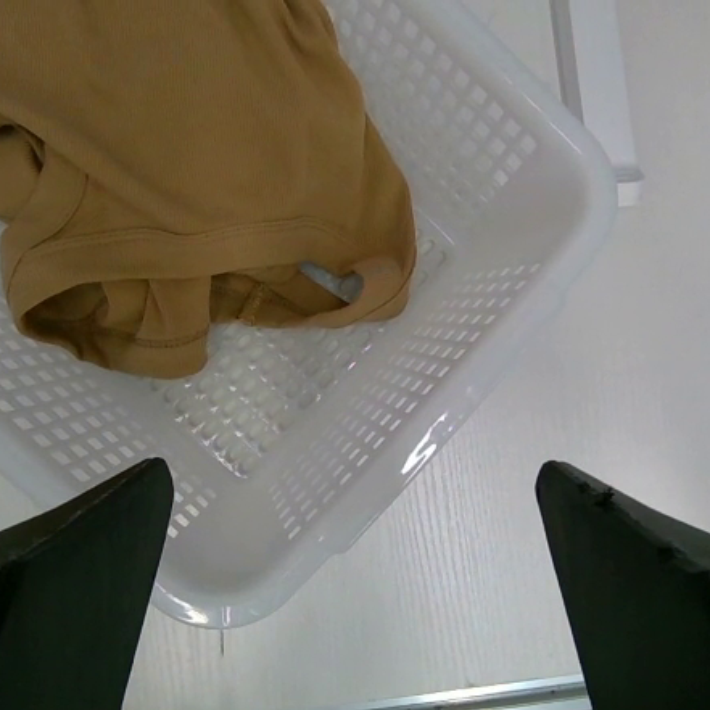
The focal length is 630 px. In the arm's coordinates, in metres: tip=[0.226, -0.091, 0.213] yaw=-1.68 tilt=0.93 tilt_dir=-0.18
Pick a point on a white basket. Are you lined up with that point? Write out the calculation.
White basket: at (303, 430)
Spot straight below the gripper: (333, 454)
Offset right in the picture ≈ -0.014 m
Offset up in the picture ≈ 0.012 m
Picture right, in the arm's axes = (cos(yaw), sin(yaw)) = (cos(-1.68), sin(-1.68)) = (-0.109, -0.994)
Picture up, in the arm's axes = (-sin(yaw), cos(yaw)) = (0.994, -0.109)
Move = offset right * picture right + offset up * picture up = -0.014 * (-0.109, -0.994) + 0.012 * (0.994, -0.109) = (0.013, 0.013) m
Target = tip + move = (0.226, -0.091) + (0.013, 0.013) = (0.239, -0.078) m
Length of the move = sqrt(0.013^2 + 0.013^2) = 0.018 m
Lined up (within 0.02 m)? 0.018 < 0.02, so yes
